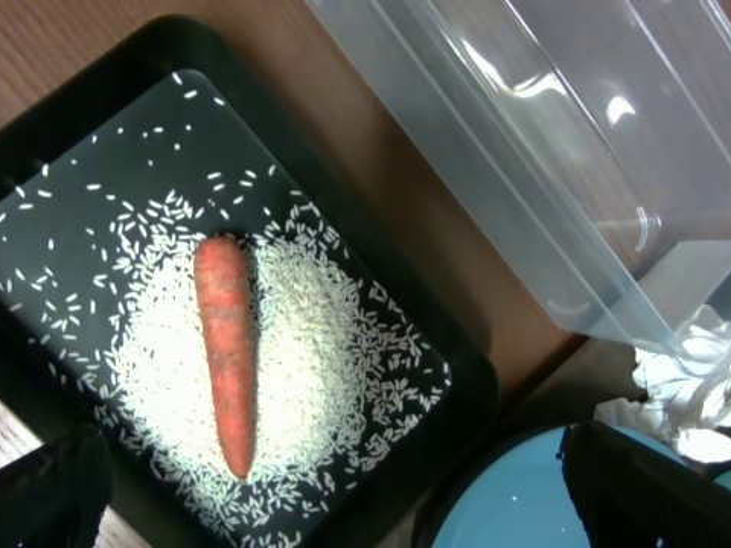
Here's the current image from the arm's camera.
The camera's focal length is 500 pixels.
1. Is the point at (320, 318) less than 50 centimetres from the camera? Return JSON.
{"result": true}
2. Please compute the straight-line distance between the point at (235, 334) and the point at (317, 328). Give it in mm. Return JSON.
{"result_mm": 51}
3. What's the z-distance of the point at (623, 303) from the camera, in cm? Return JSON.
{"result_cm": 25.2}
